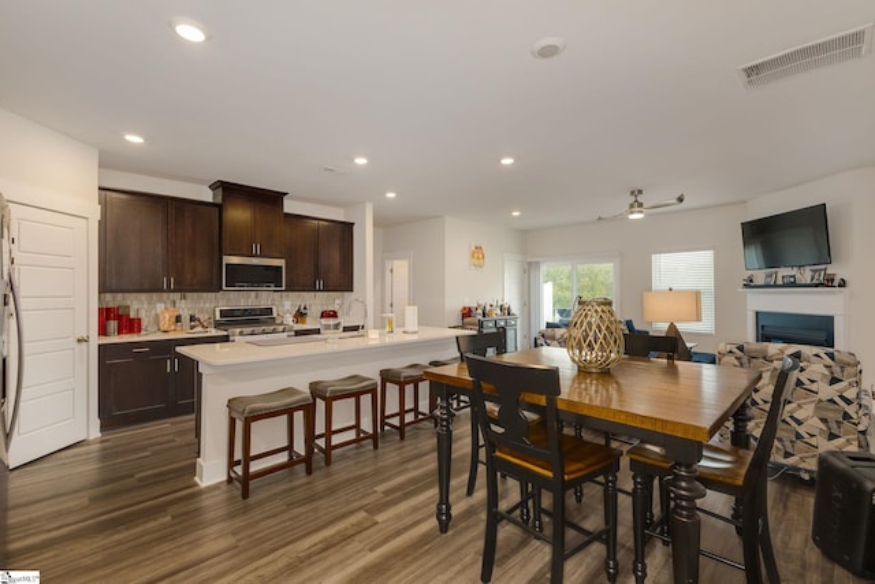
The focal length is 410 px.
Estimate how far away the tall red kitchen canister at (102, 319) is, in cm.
424.2
